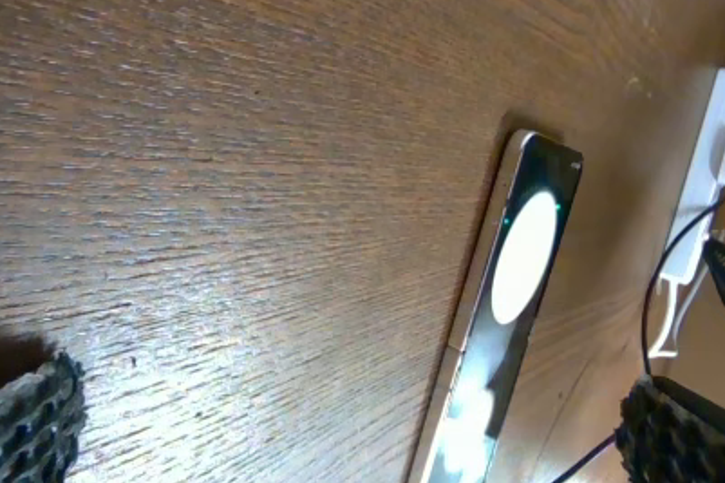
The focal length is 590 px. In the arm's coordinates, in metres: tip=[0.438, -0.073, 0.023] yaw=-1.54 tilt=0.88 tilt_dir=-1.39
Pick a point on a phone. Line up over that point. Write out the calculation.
Phone: at (539, 169)
Where the gripper would land: (202, 314)
Gap right in the image ≈ 0.147 m
Gap up in the image ≈ -0.002 m
Image right, in the arm's axes = (cos(yaw), sin(yaw)) = (cos(-1.54), sin(-1.54)) = (0.031, -1.000)
Image up, in the arm's axes = (-sin(yaw), cos(yaw)) = (1.000, 0.031)
Move = gap right × image right + gap up × image up = 0.147 × (0.031, -1.000) + (-0.002) × (1.000, 0.031) = (0.003, -0.147) m
Goal = tip + move = (0.438, -0.073) + (0.003, -0.147) = (0.441, -0.220) m
Length of the move = √(0.003² + (-0.147)²) = 0.147 m
Already lined up (within 0.02 m)? 0.147 ≥ 0.02, so no
